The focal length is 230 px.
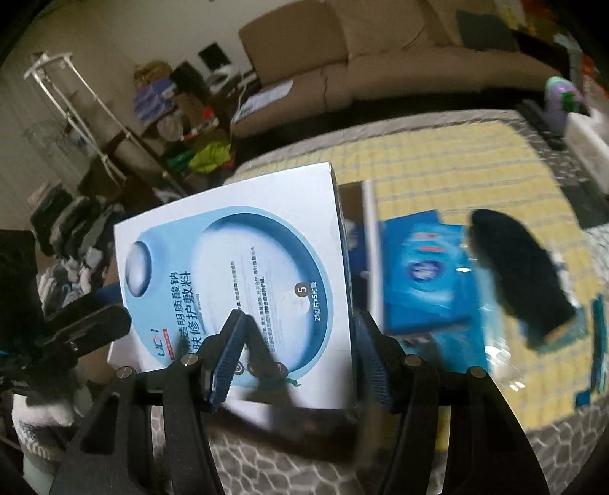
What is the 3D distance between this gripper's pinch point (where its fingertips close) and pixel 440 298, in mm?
131

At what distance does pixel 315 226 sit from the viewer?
0.111 m

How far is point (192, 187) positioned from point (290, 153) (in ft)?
3.873

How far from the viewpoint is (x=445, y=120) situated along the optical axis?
1.254 ft

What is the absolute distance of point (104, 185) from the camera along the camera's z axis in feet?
2.904

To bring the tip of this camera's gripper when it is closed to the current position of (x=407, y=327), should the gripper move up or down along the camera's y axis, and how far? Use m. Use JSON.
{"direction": "down", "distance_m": 0.028}

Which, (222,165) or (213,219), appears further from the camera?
(222,165)

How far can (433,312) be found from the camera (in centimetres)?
17.0

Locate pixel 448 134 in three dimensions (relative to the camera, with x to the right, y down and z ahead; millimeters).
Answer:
(301, -236, 355)

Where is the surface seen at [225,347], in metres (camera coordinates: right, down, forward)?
(-0.029, 0.037, 0.083)

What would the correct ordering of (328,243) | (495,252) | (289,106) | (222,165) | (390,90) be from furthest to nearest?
(222,165)
(289,106)
(390,90)
(495,252)
(328,243)

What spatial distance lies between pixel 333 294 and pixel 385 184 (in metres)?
0.305

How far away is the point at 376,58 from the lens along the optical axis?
0.821 meters

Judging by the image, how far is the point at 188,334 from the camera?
0.132 metres

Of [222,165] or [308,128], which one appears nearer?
[308,128]

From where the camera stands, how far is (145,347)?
14.7 cm

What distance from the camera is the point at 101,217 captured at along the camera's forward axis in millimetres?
726

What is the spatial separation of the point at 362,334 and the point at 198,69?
1973 mm

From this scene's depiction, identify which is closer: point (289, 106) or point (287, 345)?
point (287, 345)

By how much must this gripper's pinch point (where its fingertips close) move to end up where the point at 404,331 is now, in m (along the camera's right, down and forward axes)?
(0.092, 0.033, 0.053)

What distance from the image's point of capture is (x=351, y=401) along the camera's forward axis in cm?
10.6

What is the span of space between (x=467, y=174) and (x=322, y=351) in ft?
1.194

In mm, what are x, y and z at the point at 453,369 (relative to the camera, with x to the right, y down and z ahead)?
(133, 101, 150)

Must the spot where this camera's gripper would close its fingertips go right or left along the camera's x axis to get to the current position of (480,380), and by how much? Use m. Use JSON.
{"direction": "right", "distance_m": 0.062}

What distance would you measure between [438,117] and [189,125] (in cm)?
162.3

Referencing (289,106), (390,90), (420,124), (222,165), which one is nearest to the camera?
(420,124)

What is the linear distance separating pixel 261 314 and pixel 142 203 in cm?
95.3
